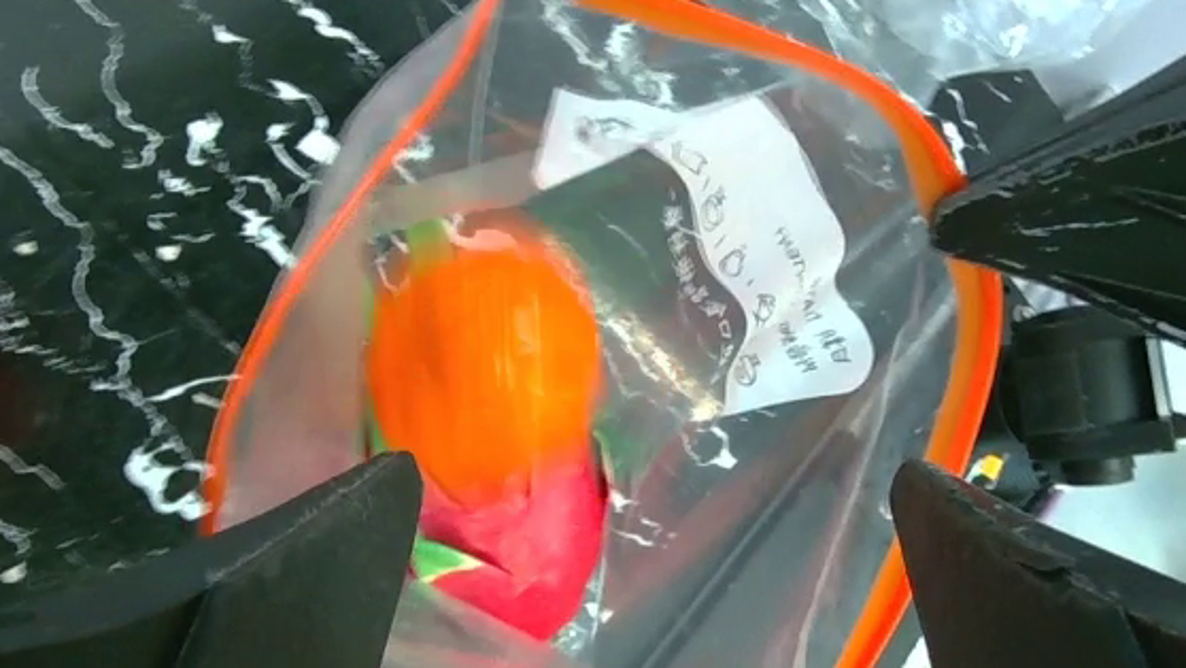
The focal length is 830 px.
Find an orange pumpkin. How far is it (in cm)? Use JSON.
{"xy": [481, 360], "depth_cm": 29.2}
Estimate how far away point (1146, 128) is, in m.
0.144
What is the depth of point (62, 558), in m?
0.316
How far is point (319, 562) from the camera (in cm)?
10.6
